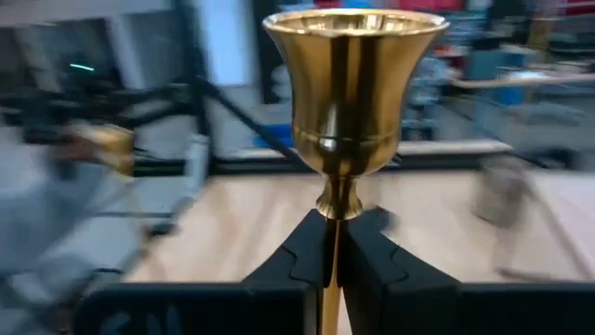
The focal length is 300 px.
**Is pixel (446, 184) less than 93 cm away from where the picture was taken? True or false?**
True.

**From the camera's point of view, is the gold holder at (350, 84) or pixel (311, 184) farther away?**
Pixel (311, 184).

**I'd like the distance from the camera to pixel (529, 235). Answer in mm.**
~452 mm.

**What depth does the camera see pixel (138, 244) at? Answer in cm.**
~51.1 cm.

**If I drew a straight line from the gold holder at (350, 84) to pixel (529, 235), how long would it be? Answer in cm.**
~52.7 cm.

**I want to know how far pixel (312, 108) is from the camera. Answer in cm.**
~7.5 cm.

